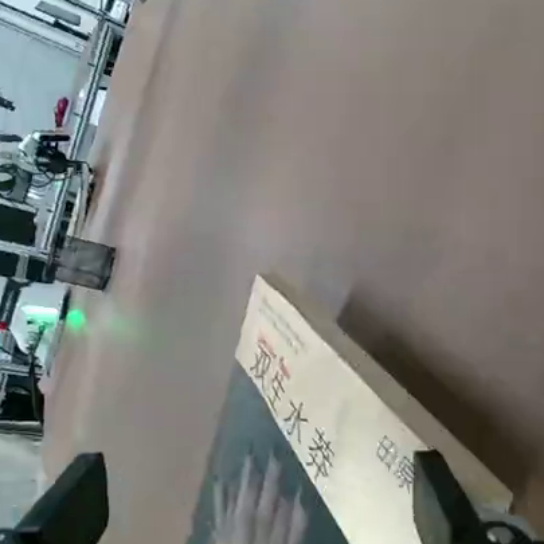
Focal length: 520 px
Question: How far apart are the fingertips and the dark-grey paperback at pixel (292, 485)? A rough figure will do.
Answer: roughly 94 millimetres

